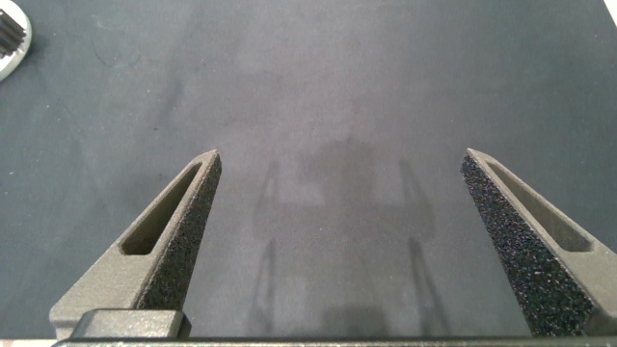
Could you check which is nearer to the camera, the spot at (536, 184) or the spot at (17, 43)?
spot at (536, 184)

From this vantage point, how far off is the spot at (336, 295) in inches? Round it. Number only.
8

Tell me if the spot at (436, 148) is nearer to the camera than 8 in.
no

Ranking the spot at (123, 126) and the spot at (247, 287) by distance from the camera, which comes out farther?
spot at (123, 126)

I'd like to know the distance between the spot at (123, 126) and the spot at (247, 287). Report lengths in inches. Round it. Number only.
7

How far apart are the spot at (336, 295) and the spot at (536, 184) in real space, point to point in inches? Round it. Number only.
7

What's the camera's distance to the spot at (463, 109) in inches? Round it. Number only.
10

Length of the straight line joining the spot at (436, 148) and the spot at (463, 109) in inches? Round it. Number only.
2

